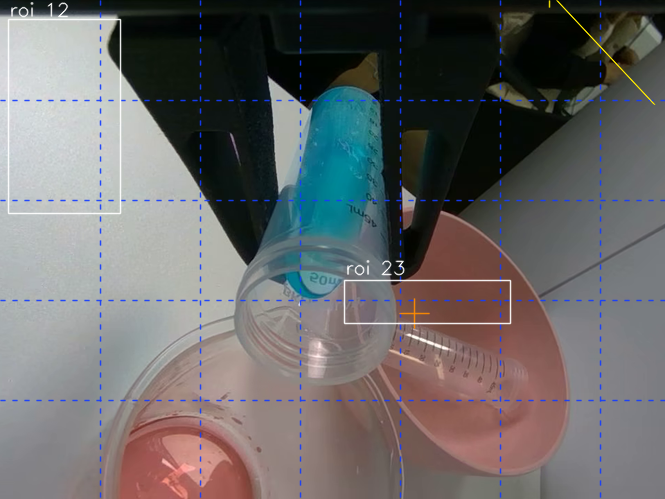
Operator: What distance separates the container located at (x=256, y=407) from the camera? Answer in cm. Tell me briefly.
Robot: The container located at (x=256, y=407) sits 23 centimetres from the camera.
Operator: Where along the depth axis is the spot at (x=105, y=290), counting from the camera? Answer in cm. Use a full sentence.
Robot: The picture puts the spot at (x=105, y=290) at a depth of 23 centimetres.
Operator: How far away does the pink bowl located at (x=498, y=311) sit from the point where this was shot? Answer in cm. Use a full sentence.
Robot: From the viewpoint of this photo, the pink bowl located at (x=498, y=311) is 29 centimetres away.
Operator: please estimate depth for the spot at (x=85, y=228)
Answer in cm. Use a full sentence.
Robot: Looking through the camera, the spot at (x=85, y=228) is about 24 centimetres away.
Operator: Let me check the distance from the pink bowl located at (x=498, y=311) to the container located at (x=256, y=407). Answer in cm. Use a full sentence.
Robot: The distance of the pink bowl located at (x=498, y=311) from the container located at (x=256, y=407) is about 16 centimetres.
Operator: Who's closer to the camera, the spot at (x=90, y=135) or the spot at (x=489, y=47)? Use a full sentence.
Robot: Between the spot at (x=90, y=135) and the spot at (x=489, y=47), the one that comes first in depth is the spot at (x=489, y=47).
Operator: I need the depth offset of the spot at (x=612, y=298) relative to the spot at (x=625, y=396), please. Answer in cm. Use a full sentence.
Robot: Compared with the spot at (x=625, y=396), the spot at (x=612, y=298) is farther from the lens by 6 centimetres.
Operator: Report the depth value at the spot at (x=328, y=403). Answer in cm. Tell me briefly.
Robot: The spot at (x=328, y=403) sits 26 centimetres from the camera.
